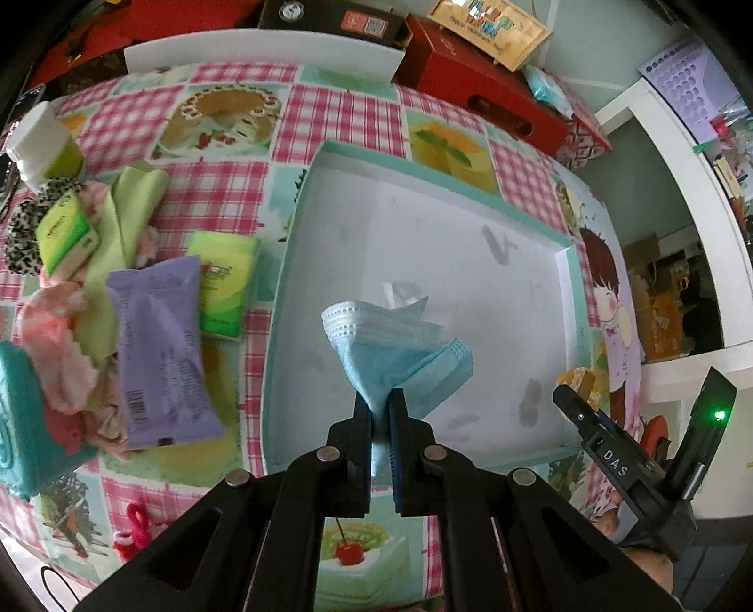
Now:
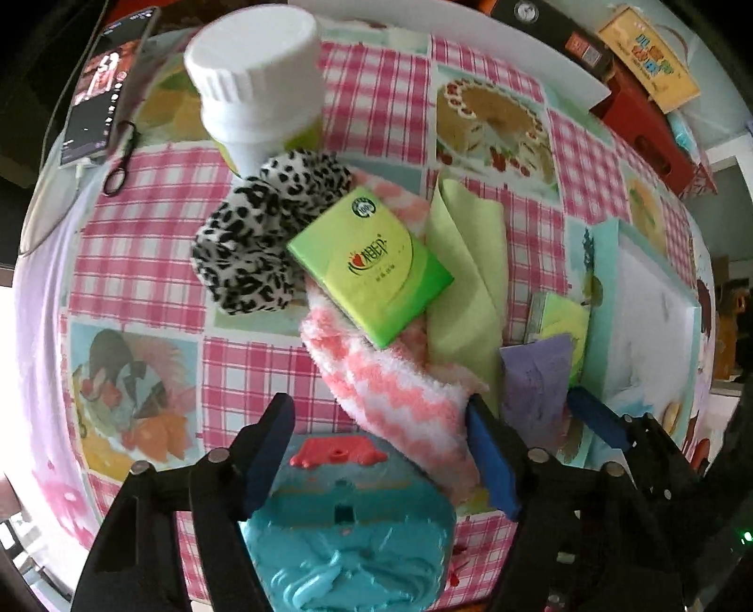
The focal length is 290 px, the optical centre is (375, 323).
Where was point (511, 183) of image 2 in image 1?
[209, 154]
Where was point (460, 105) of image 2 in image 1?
[191, 111]
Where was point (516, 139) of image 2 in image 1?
[236, 119]
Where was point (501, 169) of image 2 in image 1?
[203, 147]
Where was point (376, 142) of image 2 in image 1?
[118, 160]
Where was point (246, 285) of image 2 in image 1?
[19, 256]
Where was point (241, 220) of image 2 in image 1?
[19, 220]
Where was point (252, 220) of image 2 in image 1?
[22, 219]
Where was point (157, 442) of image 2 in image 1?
out of view
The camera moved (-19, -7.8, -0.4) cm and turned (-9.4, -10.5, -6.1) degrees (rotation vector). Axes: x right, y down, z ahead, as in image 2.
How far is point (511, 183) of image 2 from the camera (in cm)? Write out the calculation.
Match in image 1: (209, 154)
Lens distortion: too large to triangulate
Depth by eye ≈ 18.0 cm
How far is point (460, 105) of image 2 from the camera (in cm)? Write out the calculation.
Match in image 1: (191, 111)
Lens distortion: too large to triangulate
Depth by eye ≈ 17.4 cm
